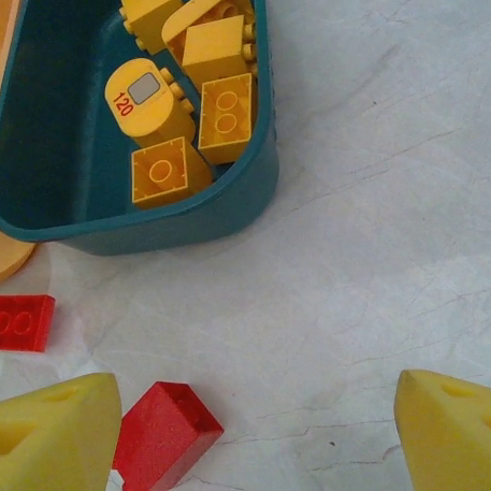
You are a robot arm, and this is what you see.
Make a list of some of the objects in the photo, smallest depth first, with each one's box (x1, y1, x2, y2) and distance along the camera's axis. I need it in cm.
red toy block: [113, 381, 223, 491], 18.2 cm
yellow toy block: [132, 138, 212, 210], 21.9 cm
yellow toy block: [199, 73, 256, 164], 24.6 cm
yellow toy block: [183, 15, 256, 90], 25.1 cm
yellow toy block: [105, 58, 196, 147], 25.4 cm

